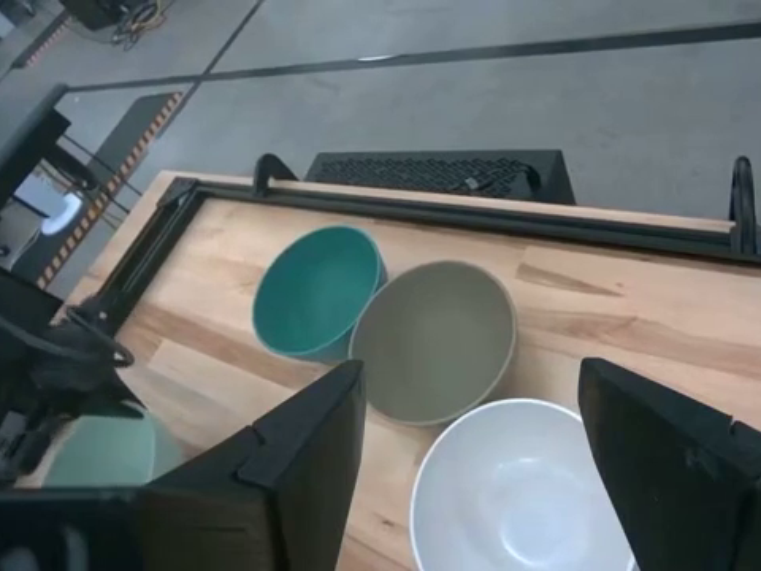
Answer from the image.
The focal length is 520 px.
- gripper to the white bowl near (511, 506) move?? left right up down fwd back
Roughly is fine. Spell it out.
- fifty-seven millimetres to the right, two hundred thirty-nine millimetres down, two hundred thirteen millimetres forward
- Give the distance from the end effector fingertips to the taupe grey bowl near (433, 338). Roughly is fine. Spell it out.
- three hundred seventy millimetres
